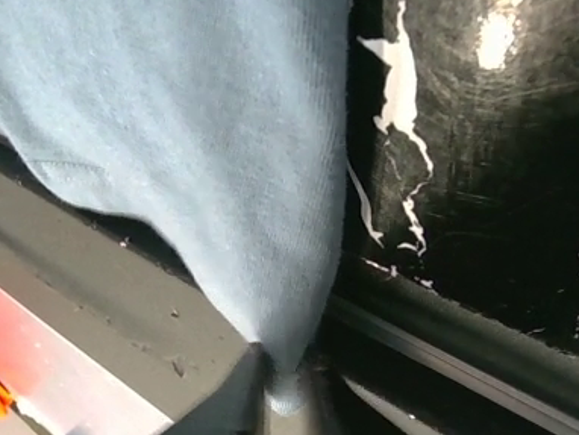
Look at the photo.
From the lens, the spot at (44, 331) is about thirty-six centimetres away.
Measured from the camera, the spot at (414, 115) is nine centimetres away.
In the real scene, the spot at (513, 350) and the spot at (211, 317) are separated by nine centimetres, point to point.
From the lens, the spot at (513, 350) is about twelve centimetres away.
